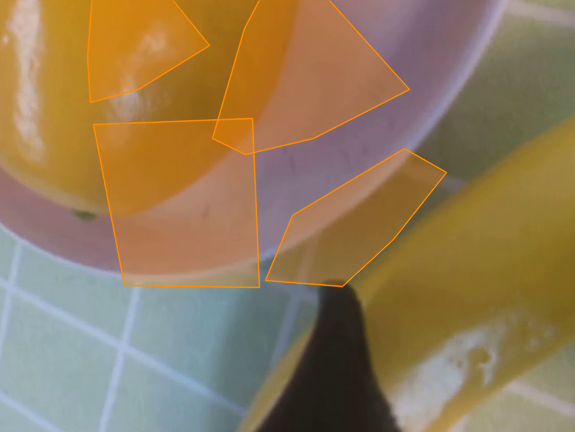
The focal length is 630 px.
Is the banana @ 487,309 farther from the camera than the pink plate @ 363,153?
nope
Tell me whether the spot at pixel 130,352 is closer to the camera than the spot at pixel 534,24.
nope
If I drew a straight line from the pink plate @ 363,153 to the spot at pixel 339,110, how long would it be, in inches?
approx. 0.5 in
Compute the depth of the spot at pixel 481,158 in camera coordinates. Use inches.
approx. 5.8 in
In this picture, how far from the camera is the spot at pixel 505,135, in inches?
approx. 5.7 in
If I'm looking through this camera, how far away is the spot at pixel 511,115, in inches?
approx. 5.6 in
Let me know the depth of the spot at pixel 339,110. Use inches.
approx. 6.2 in
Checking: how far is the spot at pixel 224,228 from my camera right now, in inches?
approx. 6.8 in
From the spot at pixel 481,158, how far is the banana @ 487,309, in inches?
approx. 1.7 in
